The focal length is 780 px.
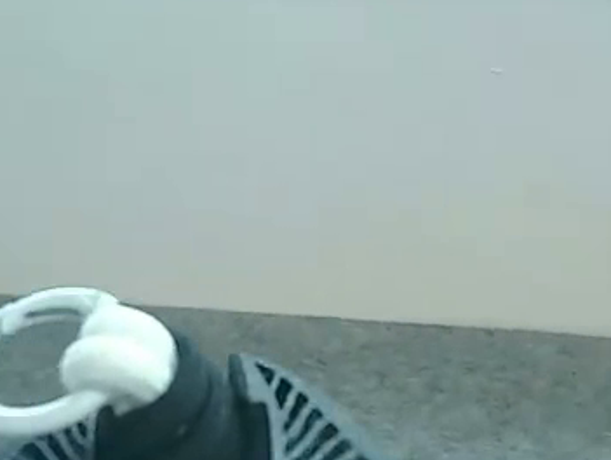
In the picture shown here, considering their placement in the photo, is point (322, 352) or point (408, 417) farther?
point (322, 352)

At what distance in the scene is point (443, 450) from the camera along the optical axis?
1.287 feet

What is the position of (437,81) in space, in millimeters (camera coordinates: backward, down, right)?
(-480, -90, 79)

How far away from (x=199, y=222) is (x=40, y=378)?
0.462 feet

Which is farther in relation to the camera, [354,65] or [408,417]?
[354,65]

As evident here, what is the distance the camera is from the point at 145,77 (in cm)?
46.9

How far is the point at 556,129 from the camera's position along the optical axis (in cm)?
49.6

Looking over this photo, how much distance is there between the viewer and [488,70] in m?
0.480

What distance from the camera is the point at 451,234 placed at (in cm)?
51.6

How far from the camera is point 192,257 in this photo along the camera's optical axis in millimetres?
511

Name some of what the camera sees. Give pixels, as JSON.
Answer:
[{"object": "white ring", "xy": [28, 302]}]

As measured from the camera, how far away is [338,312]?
0.526 meters

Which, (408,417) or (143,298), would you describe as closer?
(408,417)

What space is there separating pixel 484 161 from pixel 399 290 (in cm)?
9.9

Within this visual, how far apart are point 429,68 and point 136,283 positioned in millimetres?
231

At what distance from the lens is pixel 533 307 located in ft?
1.761

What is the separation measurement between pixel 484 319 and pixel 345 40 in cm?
20.8

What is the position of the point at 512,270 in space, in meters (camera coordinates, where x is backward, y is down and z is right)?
(-0.527, 0.027, 0.135)
